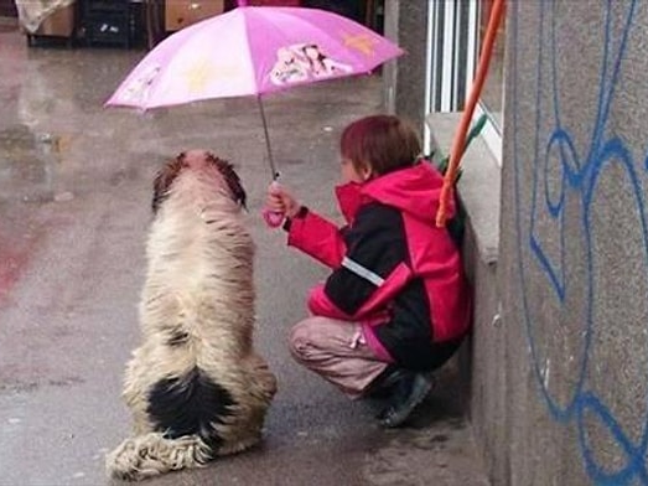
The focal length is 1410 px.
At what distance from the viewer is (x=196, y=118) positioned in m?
10.9

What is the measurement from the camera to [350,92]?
40.5 ft

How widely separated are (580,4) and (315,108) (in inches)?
341

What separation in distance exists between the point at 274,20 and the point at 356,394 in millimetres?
1260

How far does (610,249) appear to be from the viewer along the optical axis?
266 cm

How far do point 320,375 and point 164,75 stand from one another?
1.18 m

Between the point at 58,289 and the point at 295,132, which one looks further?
the point at 295,132

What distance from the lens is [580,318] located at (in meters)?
2.96

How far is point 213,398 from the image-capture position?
4.33 m

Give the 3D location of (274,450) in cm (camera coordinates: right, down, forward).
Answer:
(-16, 68, 463)

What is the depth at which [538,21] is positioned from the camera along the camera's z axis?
3552mm

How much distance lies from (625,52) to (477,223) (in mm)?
2046

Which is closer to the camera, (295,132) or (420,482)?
(420,482)

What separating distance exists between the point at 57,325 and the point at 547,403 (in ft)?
10.2

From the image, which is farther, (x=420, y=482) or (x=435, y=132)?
(x=435, y=132)

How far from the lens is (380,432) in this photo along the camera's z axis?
187 inches

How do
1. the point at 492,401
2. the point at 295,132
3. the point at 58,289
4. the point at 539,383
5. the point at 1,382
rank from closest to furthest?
the point at 539,383 → the point at 492,401 → the point at 1,382 → the point at 58,289 → the point at 295,132

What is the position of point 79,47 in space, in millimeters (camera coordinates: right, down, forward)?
(-2615, -2091, 15149)

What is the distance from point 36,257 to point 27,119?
4.16 meters

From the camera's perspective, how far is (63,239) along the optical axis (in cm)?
738

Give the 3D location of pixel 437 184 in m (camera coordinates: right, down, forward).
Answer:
(0.37, -0.19, 4.55)

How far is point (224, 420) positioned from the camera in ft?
14.5

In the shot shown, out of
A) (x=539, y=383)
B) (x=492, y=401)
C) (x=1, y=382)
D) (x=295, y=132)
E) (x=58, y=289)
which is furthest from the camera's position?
(x=295, y=132)
